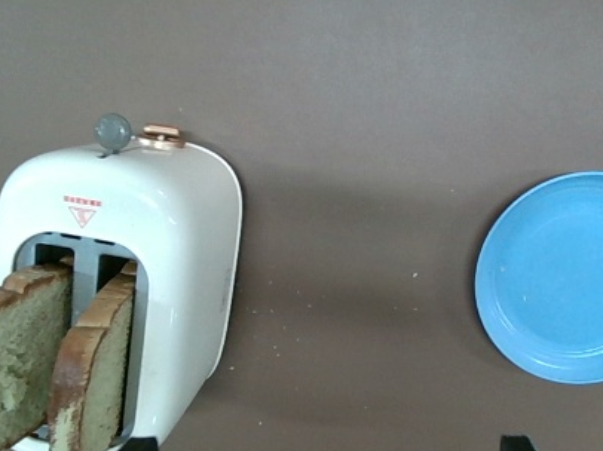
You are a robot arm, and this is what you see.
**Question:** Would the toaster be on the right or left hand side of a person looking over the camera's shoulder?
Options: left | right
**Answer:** left

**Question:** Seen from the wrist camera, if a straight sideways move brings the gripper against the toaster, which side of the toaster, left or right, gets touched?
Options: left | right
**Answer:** right

